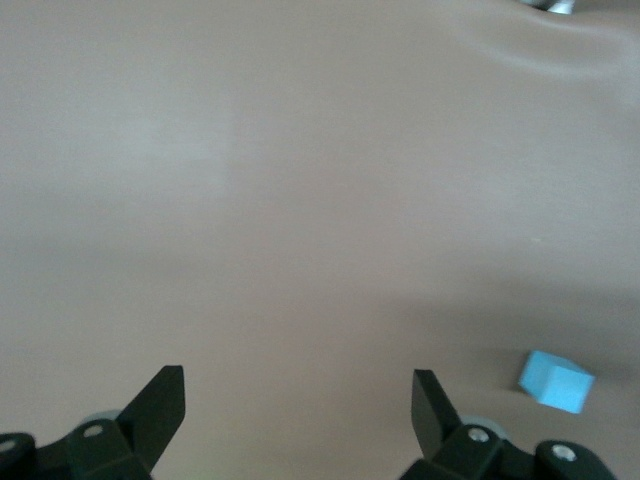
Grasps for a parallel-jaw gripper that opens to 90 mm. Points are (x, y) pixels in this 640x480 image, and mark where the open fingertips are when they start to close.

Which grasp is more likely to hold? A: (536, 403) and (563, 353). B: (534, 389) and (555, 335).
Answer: A

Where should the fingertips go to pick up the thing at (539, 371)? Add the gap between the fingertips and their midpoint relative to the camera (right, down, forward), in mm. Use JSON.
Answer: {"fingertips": [[541, 406], [563, 352]], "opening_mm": 89, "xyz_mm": [345, 204, 578]}

